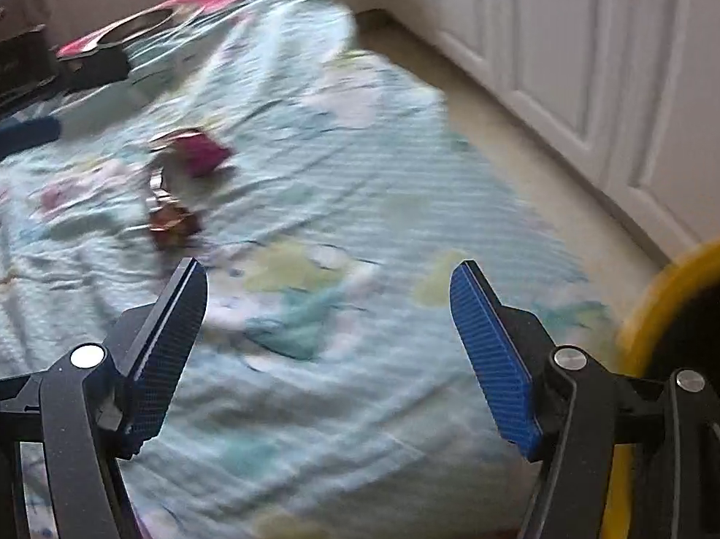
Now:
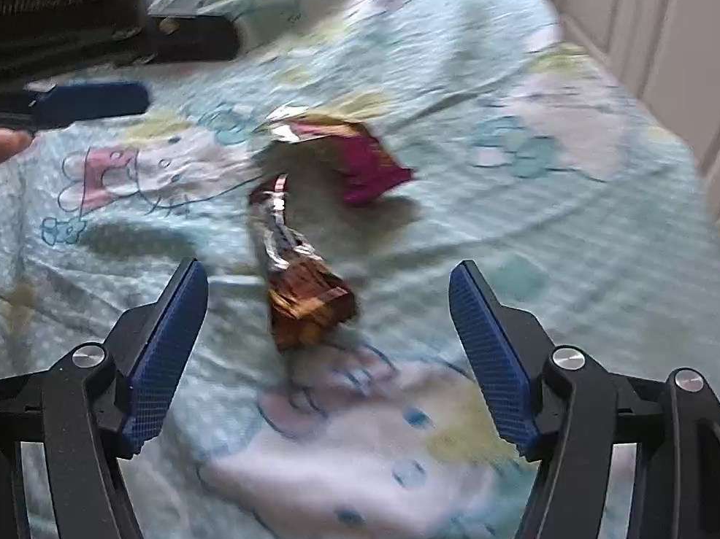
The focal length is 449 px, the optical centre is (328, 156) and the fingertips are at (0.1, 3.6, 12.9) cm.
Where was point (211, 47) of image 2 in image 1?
[107, 76]
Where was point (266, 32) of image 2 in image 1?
[151, 92]
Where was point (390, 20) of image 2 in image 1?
[232, 67]
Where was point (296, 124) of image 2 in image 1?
[164, 139]
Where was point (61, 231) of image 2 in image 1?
[33, 235]
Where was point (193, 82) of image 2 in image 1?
[107, 133]
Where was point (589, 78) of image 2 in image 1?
[364, 69]
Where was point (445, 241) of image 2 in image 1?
[251, 182]
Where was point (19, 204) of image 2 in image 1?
[2, 225]
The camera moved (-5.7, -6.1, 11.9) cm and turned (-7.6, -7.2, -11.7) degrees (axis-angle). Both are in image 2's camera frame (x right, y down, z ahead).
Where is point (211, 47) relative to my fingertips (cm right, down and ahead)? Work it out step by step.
Same point in image 1: (107, 76)
Lens distortion: too large to triangulate
Depth by eye ~ 14.1 cm
Right of the camera ~ -3.9 cm
Down from the camera ~ -3.6 cm
From the fingertips = (right, down, depth) - fingertips = (-3.9, -3.6, 14.1) - (0.1, 3.6, 12.9) = (-4.0, -7.2, 1.2) cm
Between the fingers? no
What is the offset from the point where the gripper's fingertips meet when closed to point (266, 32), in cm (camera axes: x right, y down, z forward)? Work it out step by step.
Same point in image 1: (151, 92)
Lens distortion: too large to triangulate
Depth by eye ~ 30.3 cm
Right of the camera ~ -4.4 cm
Down from the camera ~ -8.7 cm
From the fingertips = (right, down, depth) - fingertips = (-4.4, -8.7, 30.3) - (0.1, 3.6, 12.9) = (-4.5, -12.3, 17.4) cm
Between the fingers? no
